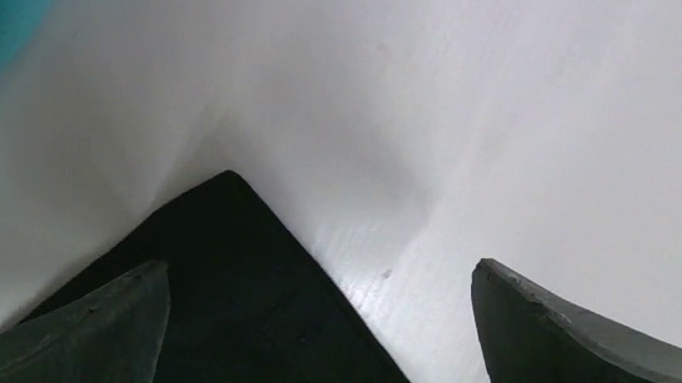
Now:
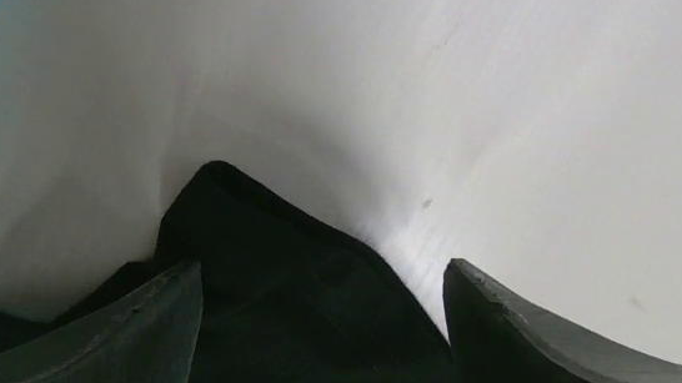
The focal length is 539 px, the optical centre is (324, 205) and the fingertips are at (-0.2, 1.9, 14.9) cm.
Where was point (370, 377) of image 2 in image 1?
out of view
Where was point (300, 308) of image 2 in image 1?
[277, 369]
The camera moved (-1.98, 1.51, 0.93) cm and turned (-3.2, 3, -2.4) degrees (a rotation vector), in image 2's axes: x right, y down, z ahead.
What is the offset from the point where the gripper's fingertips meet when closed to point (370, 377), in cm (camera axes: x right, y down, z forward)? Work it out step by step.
Same point in image 1: out of view, so can't triangulate
Depth ~ 18.2 cm
Right of the camera = (x - centre x) * depth / focal length = (370 - 324) * 18.2 / 539 = 1.6 cm
Down from the camera = (y - centre y) * depth / focal length = (377 - 205) * 18.2 / 539 = 5.8 cm
From the fingertips = (right, down, depth) - fingertips = (1.6, 5.8, 18.2) - (-0.2, 1.9, 14.9) = (1.8, 3.9, 3.3) cm
Between the fingers? no
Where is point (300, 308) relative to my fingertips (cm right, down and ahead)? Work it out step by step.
Same point in image 1: (277, 369)
Lens distortion: small
Corrected for the turn = (277, 369) rotated by (3.2, -3, 2.4) degrees = (243, 335)
Shift in x = 243 - 300 = -57 px
Pixels from centre = 243 - 324 = -81 px
Depth = (focal length * move right - pixels from centre * move ahead) / shift = (539 * (-1.98) - (-81) * 0.93) / (-57) = (-1067.22 - (-75.33)) / (-57) = -991.89 / (-57) = 17.4 cm
Right of the camera = (x - centre x) * depth / focal length = (300 - 324) * 17.4 / 539 = -0.8 cm
Down from the camera = (y - centre y) * depth / focal length = (308 - 205) * 17.4 / 539 = 3.3 cm
From the fingertips = (right, down, depth) - fingertips = (-0.8, 3.3, 17.4) - (-0.2, 1.9, 14.9) = (-0.6, 1.4, 2.5) cm
Between the fingers? no
